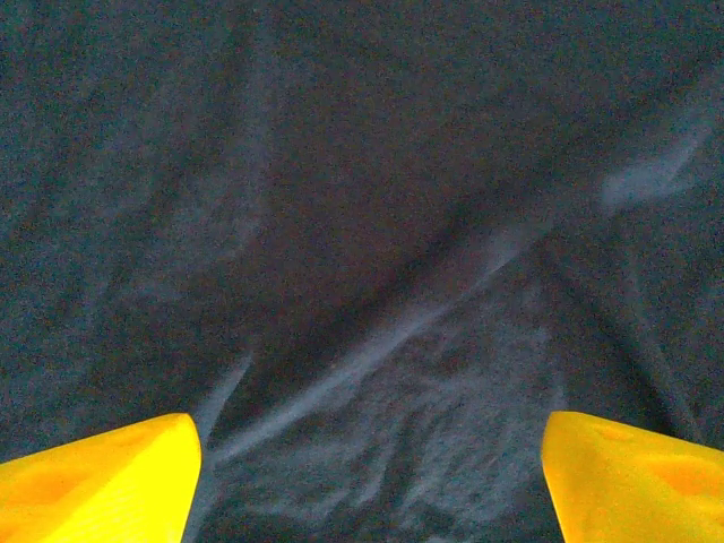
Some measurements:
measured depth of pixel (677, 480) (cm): 7.1
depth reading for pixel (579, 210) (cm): 25.1
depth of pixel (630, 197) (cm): 25.8
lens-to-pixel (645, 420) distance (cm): 26.8
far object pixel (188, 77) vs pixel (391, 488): pixel (391, 488)
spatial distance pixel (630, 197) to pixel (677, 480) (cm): 22.8
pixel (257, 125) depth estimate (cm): 20.3
